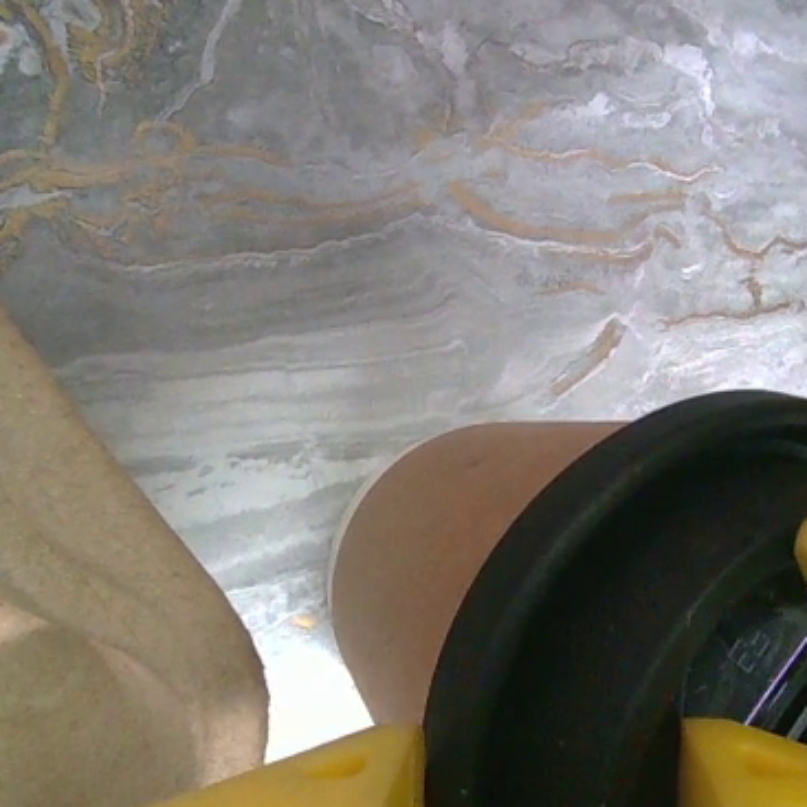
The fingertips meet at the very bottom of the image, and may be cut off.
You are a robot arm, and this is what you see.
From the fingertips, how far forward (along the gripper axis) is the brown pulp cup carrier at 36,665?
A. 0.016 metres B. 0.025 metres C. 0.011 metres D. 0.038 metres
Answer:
D
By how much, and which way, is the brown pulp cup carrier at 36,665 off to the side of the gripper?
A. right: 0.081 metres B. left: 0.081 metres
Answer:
B
